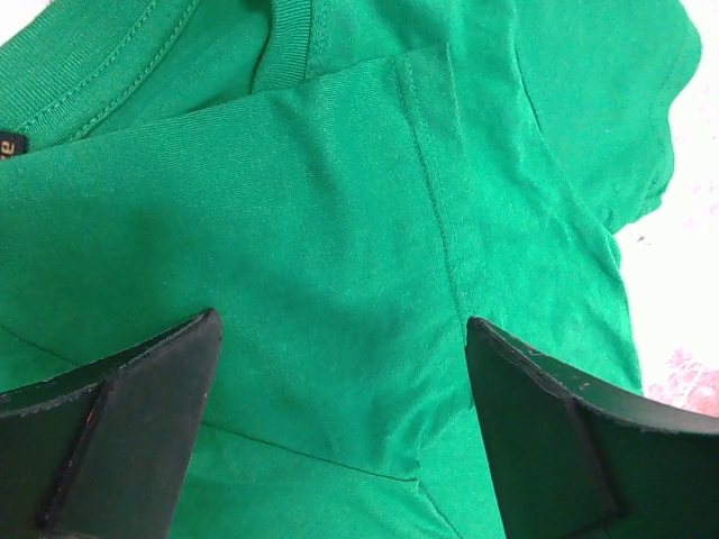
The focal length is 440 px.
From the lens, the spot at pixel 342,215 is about 171 mm away.
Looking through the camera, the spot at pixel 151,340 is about 116 mm away.
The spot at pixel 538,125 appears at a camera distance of 221 mm.
